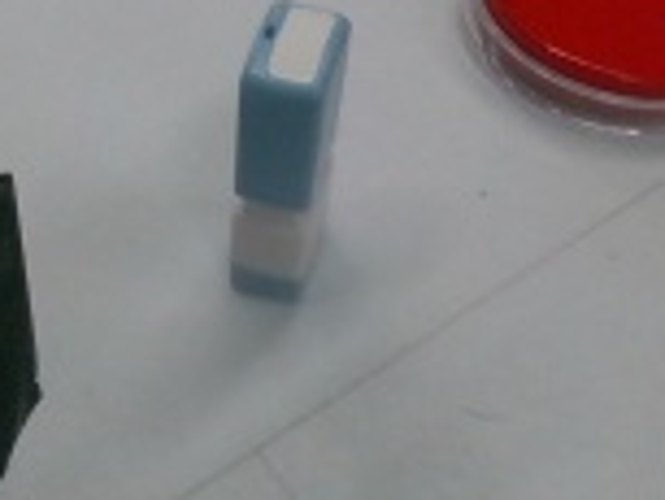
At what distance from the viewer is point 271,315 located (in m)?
0.195

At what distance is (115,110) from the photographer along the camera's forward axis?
0.738 ft

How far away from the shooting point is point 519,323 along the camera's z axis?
201 millimetres

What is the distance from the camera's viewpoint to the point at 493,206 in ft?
0.723

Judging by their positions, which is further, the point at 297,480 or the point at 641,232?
the point at 641,232

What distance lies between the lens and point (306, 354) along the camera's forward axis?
0.191 meters

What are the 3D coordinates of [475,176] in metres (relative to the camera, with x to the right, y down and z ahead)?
(0.033, -0.017, 0.225)

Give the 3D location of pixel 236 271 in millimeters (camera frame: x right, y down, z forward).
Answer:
(-20, 5, 194)

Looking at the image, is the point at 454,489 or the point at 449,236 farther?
the point at 449,236

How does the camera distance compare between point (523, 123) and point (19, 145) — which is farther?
point (523, 123)

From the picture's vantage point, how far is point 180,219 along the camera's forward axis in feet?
0.681

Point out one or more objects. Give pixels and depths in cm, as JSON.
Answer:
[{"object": "round red dish", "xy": [623, 2], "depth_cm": 25.0}, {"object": "small blue-and-white block", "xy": [289, 150], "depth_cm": 16.3}]

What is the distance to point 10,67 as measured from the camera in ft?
0.754

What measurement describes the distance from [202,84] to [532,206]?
8.5 centimetres

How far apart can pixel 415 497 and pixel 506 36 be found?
12.2 cm

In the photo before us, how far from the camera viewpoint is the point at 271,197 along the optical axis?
174 mm

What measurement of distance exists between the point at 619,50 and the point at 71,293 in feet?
0.471

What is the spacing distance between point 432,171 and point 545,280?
0.038 meters
